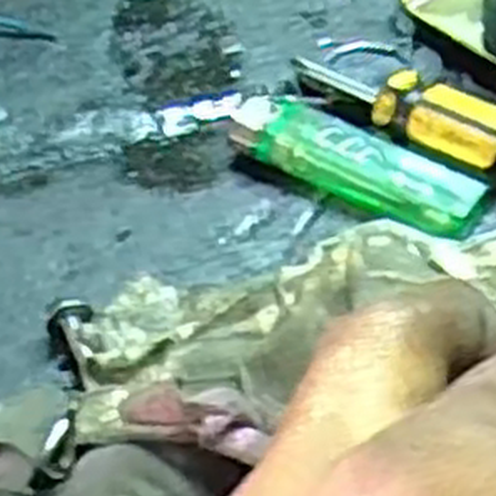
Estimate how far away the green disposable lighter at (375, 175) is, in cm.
32.6
